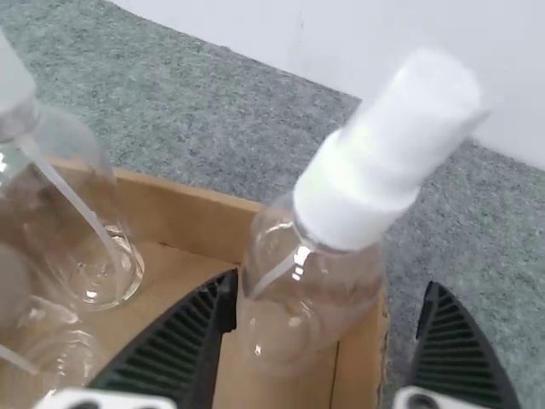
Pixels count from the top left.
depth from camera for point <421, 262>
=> 21.7cm
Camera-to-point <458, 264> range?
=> 21.9cm
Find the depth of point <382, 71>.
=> 27.3cm
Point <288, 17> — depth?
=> 27.1cm
